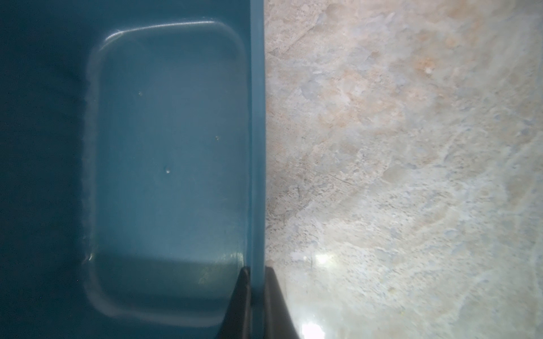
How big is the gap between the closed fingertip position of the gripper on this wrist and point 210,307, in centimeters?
7.4

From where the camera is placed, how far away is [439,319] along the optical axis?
0.422 ft

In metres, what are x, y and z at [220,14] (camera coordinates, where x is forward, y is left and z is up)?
(0.142, 0.027, 0.109)

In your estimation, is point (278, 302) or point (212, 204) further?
point (212, 204)

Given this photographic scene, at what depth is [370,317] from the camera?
0.13m

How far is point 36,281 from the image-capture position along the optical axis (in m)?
0.13

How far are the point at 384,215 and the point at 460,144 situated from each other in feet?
0.22

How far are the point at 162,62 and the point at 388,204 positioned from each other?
200 mm

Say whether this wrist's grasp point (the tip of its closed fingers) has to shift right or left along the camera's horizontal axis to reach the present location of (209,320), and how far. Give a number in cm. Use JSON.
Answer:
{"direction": "left", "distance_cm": 3.4}

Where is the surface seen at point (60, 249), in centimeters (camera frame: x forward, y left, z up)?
(14.6, 15.1, -5.8)

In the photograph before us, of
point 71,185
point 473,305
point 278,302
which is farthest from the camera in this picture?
point 71,185

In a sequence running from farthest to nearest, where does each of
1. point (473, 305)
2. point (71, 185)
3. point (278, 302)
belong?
1. point (71, 185)
2. point (473, 305)
3. point (278, 302)

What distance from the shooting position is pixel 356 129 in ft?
0.46

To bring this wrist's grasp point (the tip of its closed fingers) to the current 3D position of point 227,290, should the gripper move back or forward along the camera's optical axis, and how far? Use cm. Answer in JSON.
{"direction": "forward", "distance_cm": 4.6}

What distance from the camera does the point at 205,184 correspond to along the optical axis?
0.15m

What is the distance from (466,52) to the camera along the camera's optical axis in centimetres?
13.1

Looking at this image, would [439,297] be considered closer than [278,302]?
No

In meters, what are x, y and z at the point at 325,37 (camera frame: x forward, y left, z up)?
(0.143, -0.052, 0.093)

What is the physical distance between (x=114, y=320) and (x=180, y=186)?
0.353ft

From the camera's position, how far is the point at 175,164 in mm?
149

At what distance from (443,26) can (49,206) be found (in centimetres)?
30.9

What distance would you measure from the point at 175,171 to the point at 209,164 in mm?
28

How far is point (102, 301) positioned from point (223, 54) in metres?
0.21

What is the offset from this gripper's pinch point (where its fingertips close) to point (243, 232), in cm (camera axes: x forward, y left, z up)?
(4.5, 0.9, 0.7)

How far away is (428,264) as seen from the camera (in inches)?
5.14

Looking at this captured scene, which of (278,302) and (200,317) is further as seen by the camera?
(200,317)

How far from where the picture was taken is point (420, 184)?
0.13m
